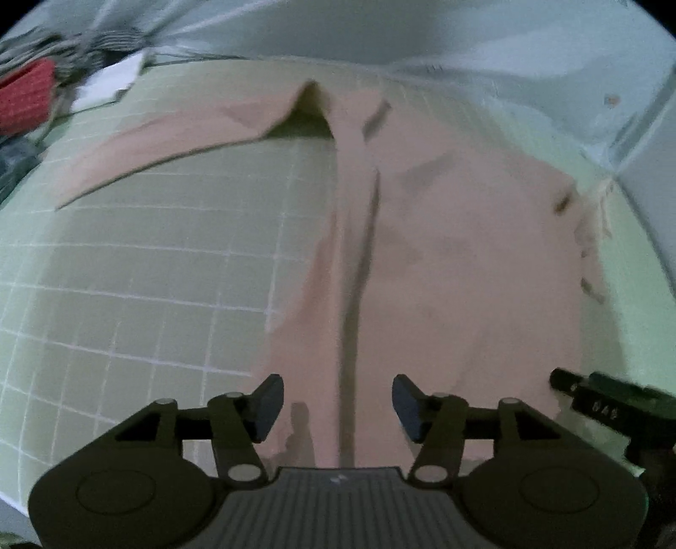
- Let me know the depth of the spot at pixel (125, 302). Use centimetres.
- The camera is 20.2 centimetres from the spot at pixel (125, 302).
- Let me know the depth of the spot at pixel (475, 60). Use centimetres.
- The camera is 39.4 centimetres from the spot at pixel (475, 60).
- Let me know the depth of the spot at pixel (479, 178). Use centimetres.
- The camera is 34.0 centimetres from the spot at pixel (479, 178).
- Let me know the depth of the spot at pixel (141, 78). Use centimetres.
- The camera is 36.9 centimetres from the spot at pixel (141, 78).
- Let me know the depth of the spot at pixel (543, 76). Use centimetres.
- The camera is 37.5 centimetres from the spot at pixel (543, 76).
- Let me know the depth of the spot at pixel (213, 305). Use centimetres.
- The camera is 21.5 centimetres from the spot at pixel (213, 305).
